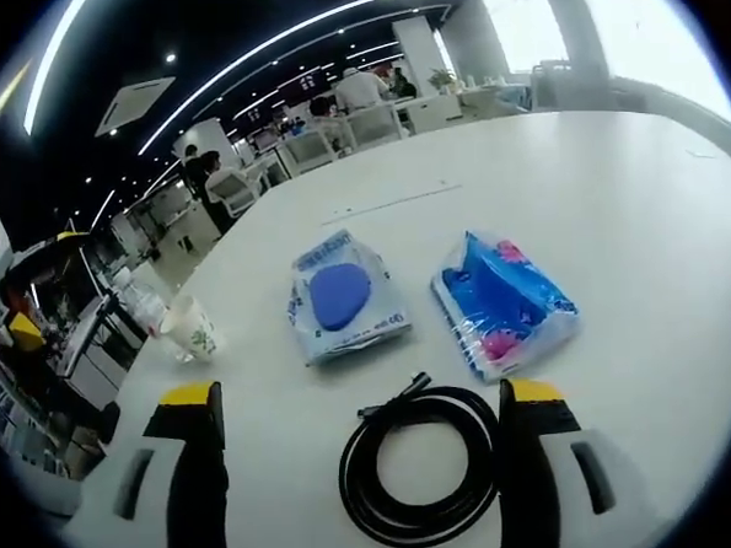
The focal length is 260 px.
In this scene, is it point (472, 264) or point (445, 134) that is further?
point (445, 134)

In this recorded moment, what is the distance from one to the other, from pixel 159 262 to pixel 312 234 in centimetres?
542.3

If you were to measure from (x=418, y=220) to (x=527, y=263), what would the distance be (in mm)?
197

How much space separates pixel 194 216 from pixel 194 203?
0.832 ft

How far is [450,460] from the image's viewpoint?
13.7 cm

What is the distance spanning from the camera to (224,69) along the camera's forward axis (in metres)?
2.752

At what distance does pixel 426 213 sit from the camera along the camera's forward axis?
0.400 meters

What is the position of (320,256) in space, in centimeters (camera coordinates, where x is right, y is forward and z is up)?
(-6.7, 38.0, 2.6)

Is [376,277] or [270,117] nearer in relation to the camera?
[376,277]

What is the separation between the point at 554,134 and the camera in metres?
0.508

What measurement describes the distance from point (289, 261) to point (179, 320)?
0.225m

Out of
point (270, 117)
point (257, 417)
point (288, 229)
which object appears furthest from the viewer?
point (270, 117)

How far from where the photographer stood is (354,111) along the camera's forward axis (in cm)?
209.4

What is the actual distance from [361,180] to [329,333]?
50.3 cm

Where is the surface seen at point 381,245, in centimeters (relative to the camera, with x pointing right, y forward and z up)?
(2.3, 37.6, 4.2)

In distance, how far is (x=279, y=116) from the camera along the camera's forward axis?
2.892 meters

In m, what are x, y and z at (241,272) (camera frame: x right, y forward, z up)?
(-0.260, 0.502, 0.004)

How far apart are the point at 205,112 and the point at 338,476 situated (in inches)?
232.77

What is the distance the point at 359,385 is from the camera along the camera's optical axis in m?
0.215

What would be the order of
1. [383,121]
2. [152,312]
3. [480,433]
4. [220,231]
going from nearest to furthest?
[480,433] → [152,312] → [383,121] → [220,231]

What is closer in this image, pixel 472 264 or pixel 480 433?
pixel 480 433

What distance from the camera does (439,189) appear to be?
1.488 feet

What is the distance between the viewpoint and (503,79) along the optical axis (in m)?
2.140
